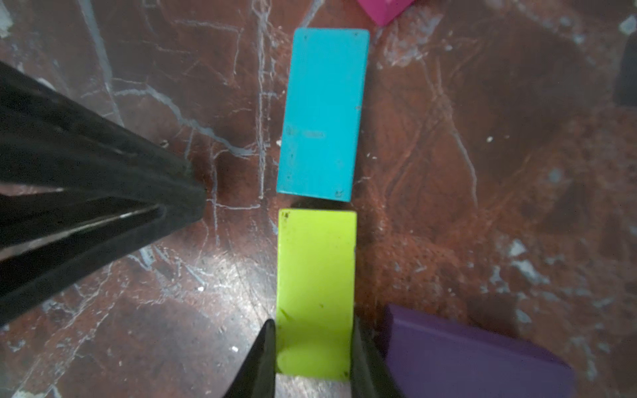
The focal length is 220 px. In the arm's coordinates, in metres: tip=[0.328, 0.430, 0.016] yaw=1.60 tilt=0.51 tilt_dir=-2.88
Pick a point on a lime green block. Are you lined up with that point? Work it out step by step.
Lime green block: pixel (315, 286)
Spot straight below the gripper: (312, 327)
Offset right in the picture ≈ 0.003 m
Offset up in the picture ≈ 0.020 m
Picture right, in the arm's axes = (cos(yaw), sin(yaw)) = (cos(1.60), sin(1.60)) = (-0.029, 1.000)
Picture up, in the arm's axes = (-sin(yaw), cos(yaw)) = (-1.000, -0.029)
Move = offset right × picture right + offset up × picture up = 0.003 × (-0.029, 1.000) + 0.020 × (-1.000, -0.029) = (-0.020, 0.002) m
Target = tip + move = (0.328, 0.430) + (-0.020, 0.002) = (0.308, 0.432) m
Distance to move = √((-0.020)² + 0.002²) = 0.02010 m
Lined up (within 0.02 m)? 0.02010 ≥ 0.02, so no
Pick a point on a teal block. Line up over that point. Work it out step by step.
Teal block: pixel (322, 113)
Spot straight below the gripper: (312, 327)
Offset right in the picture ≈ 0.004 m
Offset up in the picture ≈ 0.081 m
Picture right, in the arm's axes = (cos(yaw), sin(yaw)) = (cos(1.60), sin(1.60)) = (-0.029, 1.000)
Picture up, in the arm's axes = (-sin(yaw), cos(yaw)) = (-1.000, -0.029)
Move = offset right × picture right + offset up × picture up = 0.004 × (-0.029, 1.000) + 0.081 × (-1.000, -0.029) = (-0.081, 0.002) m
Target = tip + move = (0.328, 0.430) + (-0.081, 0.002) = (0.247, 0.432) m
Distance to move = √((-0.081)² + 0.002²) = 0.081 m
Lined up before moving (within 0.02 m)? 0.081 ≥ 0.02, so no
